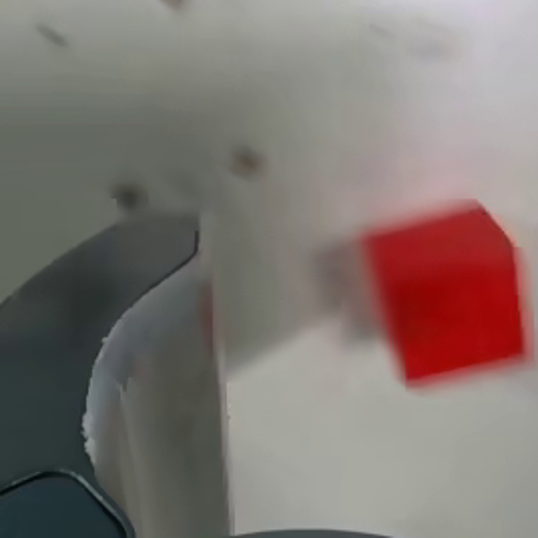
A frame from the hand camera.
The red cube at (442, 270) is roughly 42 millimeters across.
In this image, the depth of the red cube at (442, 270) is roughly 237 millimeters.
